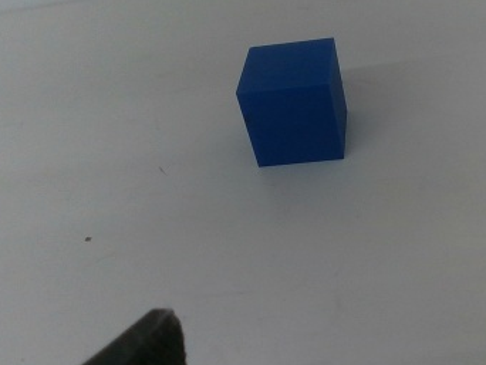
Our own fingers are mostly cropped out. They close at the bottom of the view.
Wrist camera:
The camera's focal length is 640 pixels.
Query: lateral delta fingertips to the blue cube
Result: 0.026 m left.
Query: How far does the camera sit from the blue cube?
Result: The camera is 0.332 m from the blue cube.
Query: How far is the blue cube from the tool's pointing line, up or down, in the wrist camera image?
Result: Jog 0.004 m up.
